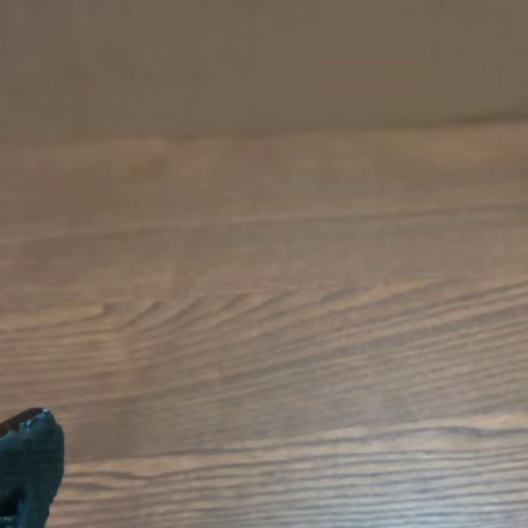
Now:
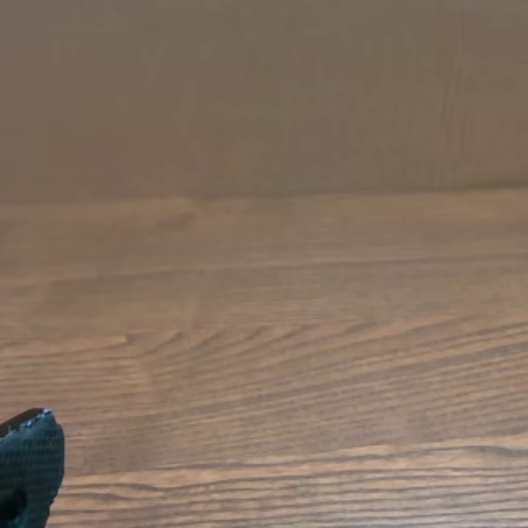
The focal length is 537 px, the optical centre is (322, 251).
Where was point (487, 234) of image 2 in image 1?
[475, 180]
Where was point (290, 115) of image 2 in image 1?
[268, 48]
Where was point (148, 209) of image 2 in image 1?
[121, 151]
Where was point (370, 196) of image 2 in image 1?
[355, 134]
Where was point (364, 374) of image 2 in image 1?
[342, 348]
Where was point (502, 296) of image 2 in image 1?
[485, 256]
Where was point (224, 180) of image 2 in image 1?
[200, 117]
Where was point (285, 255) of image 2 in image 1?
[264, 208]
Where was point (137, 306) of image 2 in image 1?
[112, 271]
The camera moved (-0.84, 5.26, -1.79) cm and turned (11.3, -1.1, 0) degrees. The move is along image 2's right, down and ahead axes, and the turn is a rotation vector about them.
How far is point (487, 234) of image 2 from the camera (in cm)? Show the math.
Match in image 1: (475, 180)
Lens distortion: small
With the camera's turn undone = (475, 180) rotated by (-11.3, 1.1, 0) degrees = (485, 286)
Shift in y = 286 - 234 = 52 px
Pixels from centre = 286 - 251 = 35 px
Depth = (focal length * move down - pixels from centre * move ahead) / shift = (537 * 5.26 - 35 * (-1.79)) / 52 = (2824.62 - (-62.65)) / 52 = 2887.27 / 52 = 55.5 cm
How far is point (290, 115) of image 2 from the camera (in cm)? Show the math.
Match in image 1: (268, 48)
Lens distortion: small
With the camera's turn undone = (268, 48) rotated by (-11.3, 1.1, 0) degrees = (281, 162)
Shift in y = 162 - 115 = 47 px
Pixels from centre = 162 - 251 = -89 px
Depth = (focal length * move down - pixels from centre * move ahead) / shift = (537 * 5.26 - (-89) * (-1.79)) / 47 = (2824.62 - 159.31) / 47 = 2665.31 / 47 = 56.7 cm
